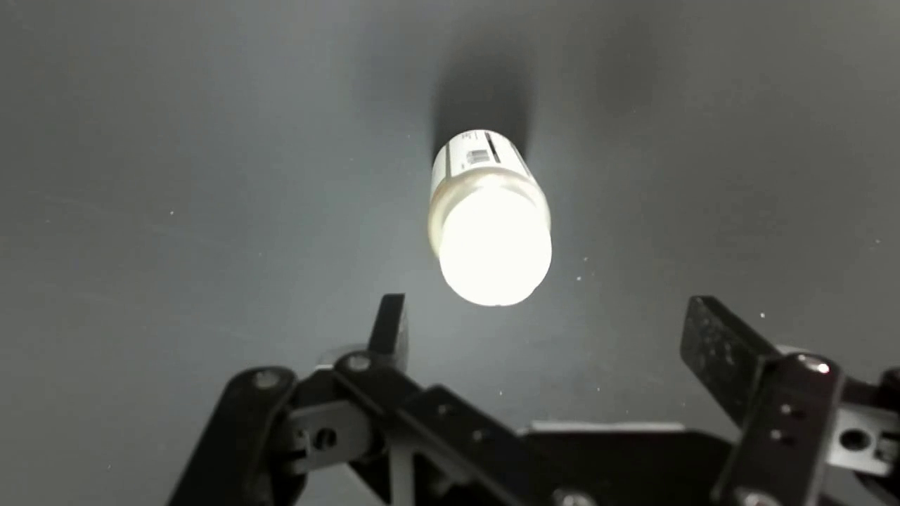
**open gripper how much for the white cap? (in cm) Format: JSON**
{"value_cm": 4.0}

**So how far is the bottle at [489, 211] from the white cap at [495, 251]? (in cm) Format: JSON**
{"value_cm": 1.5}

